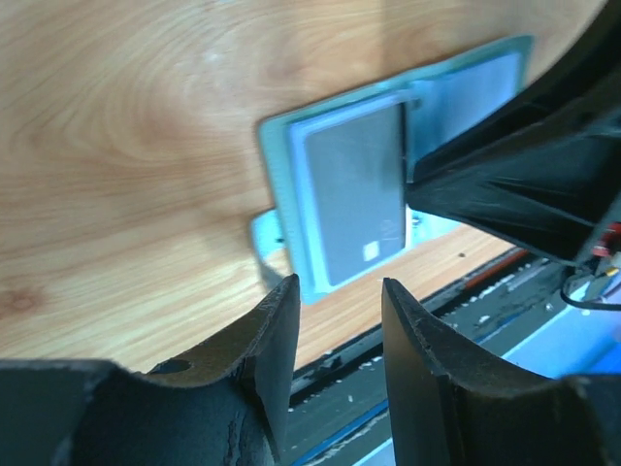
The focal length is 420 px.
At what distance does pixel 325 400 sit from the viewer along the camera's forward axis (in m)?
0.289

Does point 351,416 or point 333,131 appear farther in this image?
point 351,416

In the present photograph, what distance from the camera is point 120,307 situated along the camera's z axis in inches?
6.91

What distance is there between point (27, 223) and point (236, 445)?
0.122m

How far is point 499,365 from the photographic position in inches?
2.92

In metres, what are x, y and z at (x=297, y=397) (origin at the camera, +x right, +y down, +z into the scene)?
(-0.008, 0.107, 0.273)

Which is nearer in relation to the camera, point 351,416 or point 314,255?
point 314,255

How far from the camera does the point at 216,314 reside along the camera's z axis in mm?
202

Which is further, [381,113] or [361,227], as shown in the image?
[361,227]

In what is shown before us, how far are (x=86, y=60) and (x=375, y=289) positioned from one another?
0.616ft

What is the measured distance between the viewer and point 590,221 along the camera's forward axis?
160 mm

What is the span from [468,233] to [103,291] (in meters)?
0.222

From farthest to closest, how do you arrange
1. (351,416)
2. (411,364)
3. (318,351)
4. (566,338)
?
(566,338), (351,416), (318,351), (411,364)

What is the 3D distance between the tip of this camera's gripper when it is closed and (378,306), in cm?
12.7

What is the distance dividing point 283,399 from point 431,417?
0.052m

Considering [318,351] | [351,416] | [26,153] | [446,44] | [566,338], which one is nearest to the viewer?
[26,153]

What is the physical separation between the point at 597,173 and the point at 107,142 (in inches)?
7.14

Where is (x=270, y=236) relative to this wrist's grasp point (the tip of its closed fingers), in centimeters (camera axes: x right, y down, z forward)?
(-2.9, -1.7, 4.5)

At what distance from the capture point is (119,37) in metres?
0.132

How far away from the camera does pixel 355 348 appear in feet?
0.929

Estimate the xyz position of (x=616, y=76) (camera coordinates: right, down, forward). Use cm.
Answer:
(10.3, -5.3, 13.3)

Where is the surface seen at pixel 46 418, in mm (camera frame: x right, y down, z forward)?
(-19, 14, 32)

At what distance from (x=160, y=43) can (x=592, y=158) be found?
161 mm

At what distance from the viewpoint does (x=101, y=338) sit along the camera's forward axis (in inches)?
6.99

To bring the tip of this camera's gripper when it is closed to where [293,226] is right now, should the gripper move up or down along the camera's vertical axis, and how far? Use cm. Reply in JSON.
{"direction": "up", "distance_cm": 2.2}

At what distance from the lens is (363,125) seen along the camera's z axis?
0.183 meters

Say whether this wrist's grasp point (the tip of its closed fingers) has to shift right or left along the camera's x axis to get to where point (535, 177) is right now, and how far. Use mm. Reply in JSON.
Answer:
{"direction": "right", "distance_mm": 83}
